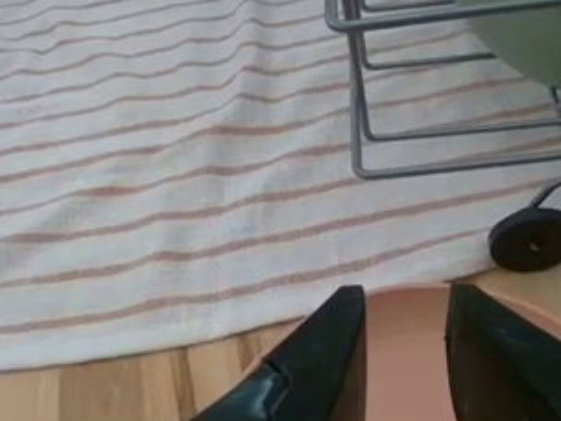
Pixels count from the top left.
Input: So which is further, the point at column 181, row 185 or the point at column 408, row 239?
Output: the point at column 181, row 185
Input: Please tell me the depth of the point at column 115, row 189 as seen from the camera. Measure in cm.
Output: 42.0 centimeters
Input: Ranking the point at column 425, row 372 and the point at column 294, row 95 by distance from the camera, which comes out farther?
Output: the point at column 294, row 95
Input: depth of the point at column 473, row 84
Measure in cm.
Output: 41.0 centimeters
Input: Measure the point at column 473, row 84 to the point at column 408, row 239, straight line. Measure in cm.
Output: 14.2 centimeters
Input: What depth would a depth sensor at the camera report for the point at column 52, row 224 in cm?
Output: 40.9 centimeters
